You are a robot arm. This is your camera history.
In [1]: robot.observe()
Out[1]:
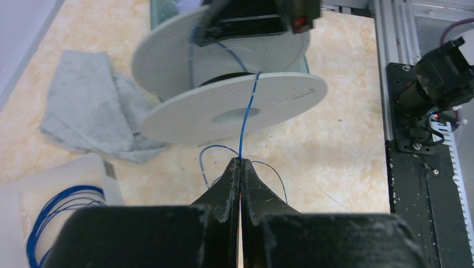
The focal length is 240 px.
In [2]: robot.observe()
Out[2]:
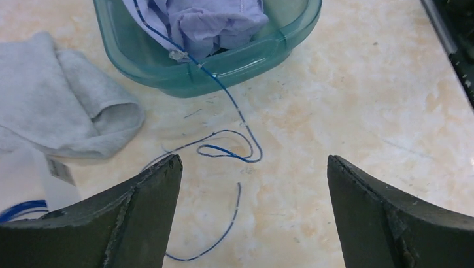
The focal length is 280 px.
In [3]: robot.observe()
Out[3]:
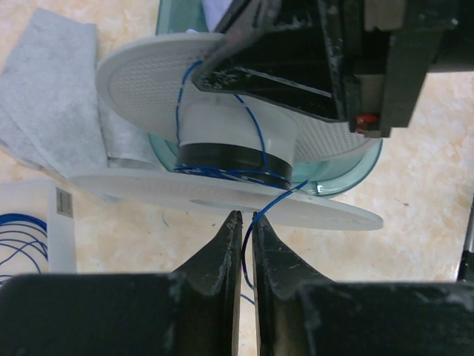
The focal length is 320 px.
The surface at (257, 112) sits 185 millimeters from the camera.
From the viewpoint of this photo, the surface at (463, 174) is 424 millimeters away.
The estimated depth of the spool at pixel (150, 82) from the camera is 184 millimeters.
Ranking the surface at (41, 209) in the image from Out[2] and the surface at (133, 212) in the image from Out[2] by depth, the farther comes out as the surface at (41, 209) in the image from Out[2].
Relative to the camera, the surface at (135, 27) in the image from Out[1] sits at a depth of 516 millimeters.
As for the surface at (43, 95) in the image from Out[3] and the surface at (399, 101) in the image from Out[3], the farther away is the surface at (43, 95) in the image from Out[3].
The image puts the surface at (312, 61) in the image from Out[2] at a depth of 369 millimeters.
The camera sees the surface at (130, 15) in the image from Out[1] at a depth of 527 millimeters.
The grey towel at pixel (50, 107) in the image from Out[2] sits 338 millimeters from the camera.
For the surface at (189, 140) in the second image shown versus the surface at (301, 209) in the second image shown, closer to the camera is the surface at (301, 209) in the second image shown.
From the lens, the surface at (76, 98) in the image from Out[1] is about 404 millimeters away.
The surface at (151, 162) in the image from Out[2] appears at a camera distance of 331 millimeters.
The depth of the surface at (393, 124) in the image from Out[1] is 459 millimeters.
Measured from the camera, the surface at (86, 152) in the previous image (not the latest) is 329 millimeters away.
